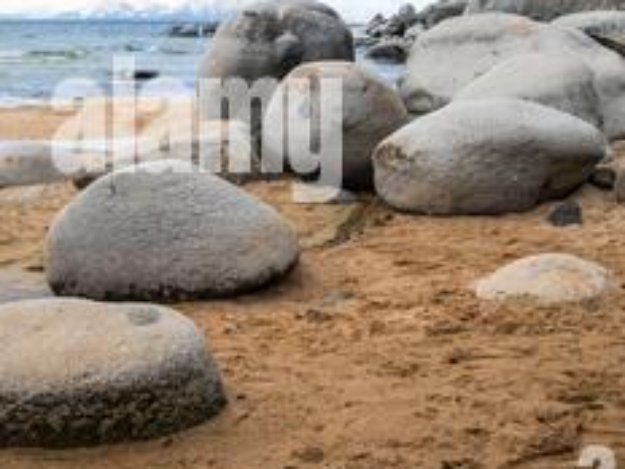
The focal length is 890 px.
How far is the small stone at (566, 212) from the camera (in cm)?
708.8
